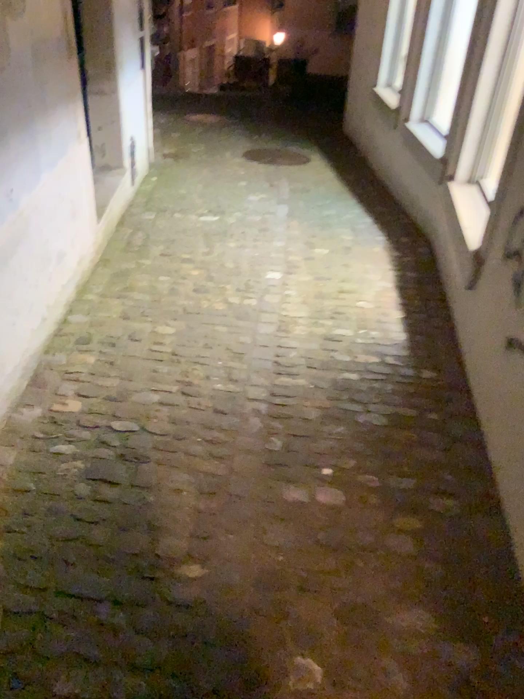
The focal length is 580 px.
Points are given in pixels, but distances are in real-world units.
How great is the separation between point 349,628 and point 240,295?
6.03ft

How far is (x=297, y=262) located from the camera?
3.33 m

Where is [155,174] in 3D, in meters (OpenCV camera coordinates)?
(-0.87, -1.38, 4.76)

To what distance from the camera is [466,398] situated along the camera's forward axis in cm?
218

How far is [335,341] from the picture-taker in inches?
99.5

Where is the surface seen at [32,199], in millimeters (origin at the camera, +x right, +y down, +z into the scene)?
(-800, -500, 2025)

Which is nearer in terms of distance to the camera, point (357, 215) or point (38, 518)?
point (38, 518)

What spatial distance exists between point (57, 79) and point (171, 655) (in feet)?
6.94

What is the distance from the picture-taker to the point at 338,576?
1.46m

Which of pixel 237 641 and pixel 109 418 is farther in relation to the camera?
pixel 109 418

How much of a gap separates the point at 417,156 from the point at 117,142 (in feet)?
7.20

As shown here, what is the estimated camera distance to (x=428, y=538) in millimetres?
1573

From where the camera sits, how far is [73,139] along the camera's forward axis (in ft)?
8.38

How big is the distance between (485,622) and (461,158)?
2.80 metres

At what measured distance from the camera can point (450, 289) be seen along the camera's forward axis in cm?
296

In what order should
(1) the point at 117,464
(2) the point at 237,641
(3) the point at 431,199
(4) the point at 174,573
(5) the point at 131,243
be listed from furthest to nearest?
(3) the point at 431,199
(5) the point at 131,243
(1) the point at 117,464
(4) the point at 174,573
(2) the point at 237,641

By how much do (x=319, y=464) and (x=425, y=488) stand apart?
0.33 m

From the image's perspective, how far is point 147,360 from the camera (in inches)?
90.7

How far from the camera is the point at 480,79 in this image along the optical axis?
3184 mm

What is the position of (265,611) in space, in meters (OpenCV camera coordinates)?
(0.01, 0.64, 1.36)

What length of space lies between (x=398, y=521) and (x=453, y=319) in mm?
1372

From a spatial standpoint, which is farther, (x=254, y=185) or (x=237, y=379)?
(x=254, y=185)

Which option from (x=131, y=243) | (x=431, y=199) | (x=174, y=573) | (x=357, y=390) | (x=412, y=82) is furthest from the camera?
(x=412, y=82)
